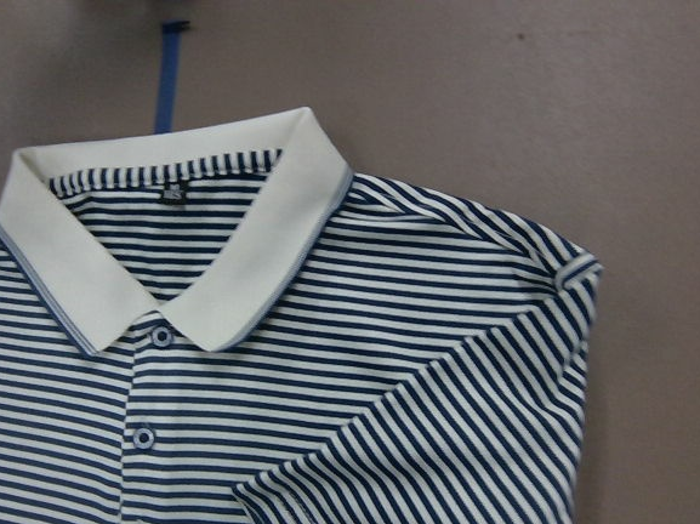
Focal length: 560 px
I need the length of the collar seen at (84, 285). 0.165 metres
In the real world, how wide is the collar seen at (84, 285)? 0.113 metres
